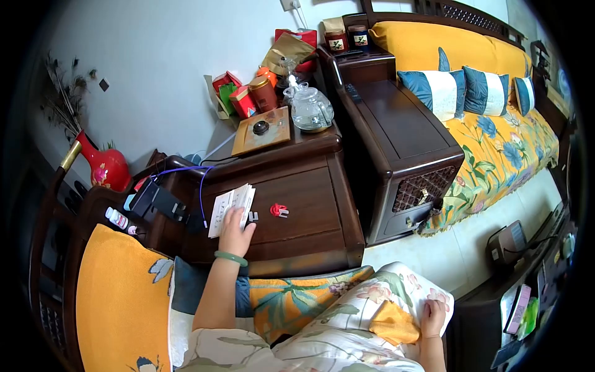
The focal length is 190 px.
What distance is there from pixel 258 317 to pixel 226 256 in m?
0.360

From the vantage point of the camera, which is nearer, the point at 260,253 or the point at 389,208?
the point at 260,253

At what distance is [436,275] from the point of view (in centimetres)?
73.4

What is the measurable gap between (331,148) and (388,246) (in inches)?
26.09

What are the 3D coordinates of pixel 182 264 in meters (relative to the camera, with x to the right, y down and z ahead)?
(-0.313, 0.247, 0.442)

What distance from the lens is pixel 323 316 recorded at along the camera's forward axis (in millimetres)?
434

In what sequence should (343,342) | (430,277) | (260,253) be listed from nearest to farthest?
(343,342) < (260,253) < (430,277)

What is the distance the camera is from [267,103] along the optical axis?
2.728 ft

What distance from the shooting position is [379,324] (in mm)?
315

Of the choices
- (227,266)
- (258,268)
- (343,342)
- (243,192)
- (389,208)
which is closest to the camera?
(343,342)

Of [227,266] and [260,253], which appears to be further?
[260,253]

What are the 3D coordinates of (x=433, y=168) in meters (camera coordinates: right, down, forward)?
(0.397, -0.030, 0.428)

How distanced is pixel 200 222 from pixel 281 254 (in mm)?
303

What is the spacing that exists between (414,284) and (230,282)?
1.619ft

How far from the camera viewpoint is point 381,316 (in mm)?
352

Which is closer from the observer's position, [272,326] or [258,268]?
[272,326]

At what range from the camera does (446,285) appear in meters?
0.696

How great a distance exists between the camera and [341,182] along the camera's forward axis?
1.560 ft

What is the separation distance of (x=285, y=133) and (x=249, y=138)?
0.152 meters

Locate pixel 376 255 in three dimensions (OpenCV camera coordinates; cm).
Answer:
(43.8, 39.9, 86.9)

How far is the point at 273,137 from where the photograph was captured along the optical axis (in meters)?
0.664

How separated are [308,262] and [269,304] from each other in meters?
0.205

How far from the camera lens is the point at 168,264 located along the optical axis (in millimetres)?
452
